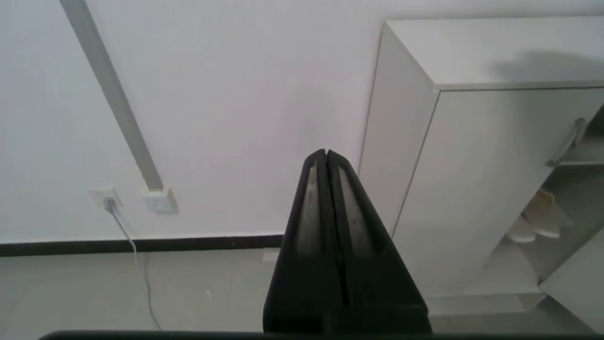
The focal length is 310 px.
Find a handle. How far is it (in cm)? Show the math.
Location: (579, 127)
Endpoints: (552, 167), (585, 120)
Size in pixels = sqrt((585 - 552)^2 + (167 - 120)^2) = 57 px
Real size ≈ 8.5 cm
Depth = focal length * real size / size in pixels = 310 * 8.5 / 57 = 46.2 cm
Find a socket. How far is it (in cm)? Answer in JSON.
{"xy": [99, 193], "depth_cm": 88.3}
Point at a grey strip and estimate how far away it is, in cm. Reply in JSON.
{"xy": [123, 108], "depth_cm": 68.8}
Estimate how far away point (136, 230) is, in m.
1.004
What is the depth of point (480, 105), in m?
0.407
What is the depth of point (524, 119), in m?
0.432
